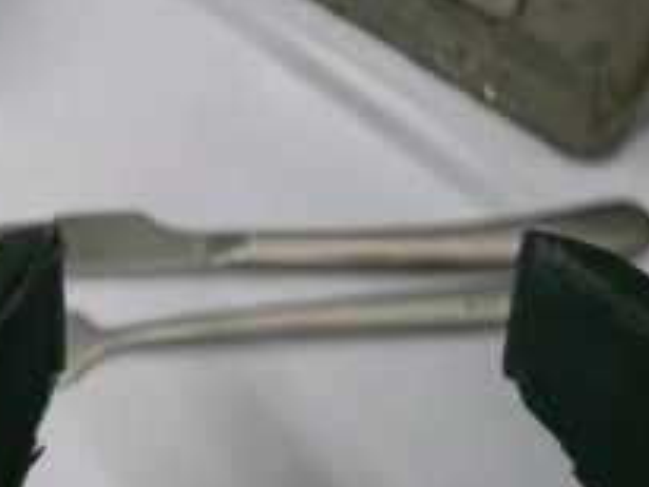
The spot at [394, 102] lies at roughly 22.5 centimeters from the camera.
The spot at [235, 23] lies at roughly 25.1 centimeters from the camera.
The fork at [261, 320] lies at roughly 17.9 centimeters from the camera.
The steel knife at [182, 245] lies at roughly 19.0 centimeters from the camera.
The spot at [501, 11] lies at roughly 19.5 centimeters from the camera.
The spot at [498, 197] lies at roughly 20.2 centimeters from the camera.
